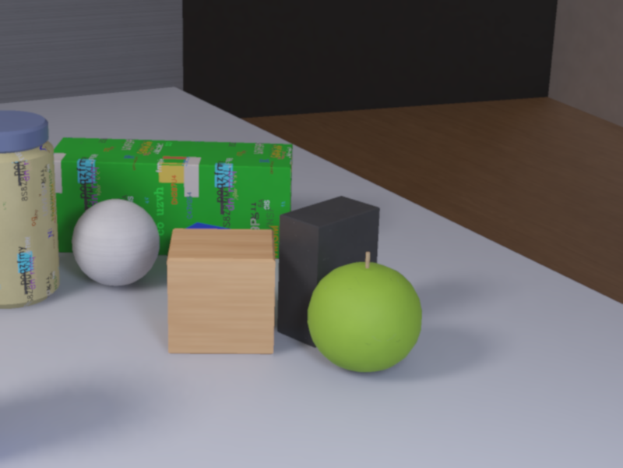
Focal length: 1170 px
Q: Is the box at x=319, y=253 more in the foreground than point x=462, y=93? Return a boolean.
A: true
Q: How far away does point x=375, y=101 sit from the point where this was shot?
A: Around 165.7 inches.
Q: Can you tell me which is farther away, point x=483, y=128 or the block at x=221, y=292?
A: Point x=483, y=128 is deeper.
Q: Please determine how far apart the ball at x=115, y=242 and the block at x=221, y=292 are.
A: Straight line: 4.8 inches.
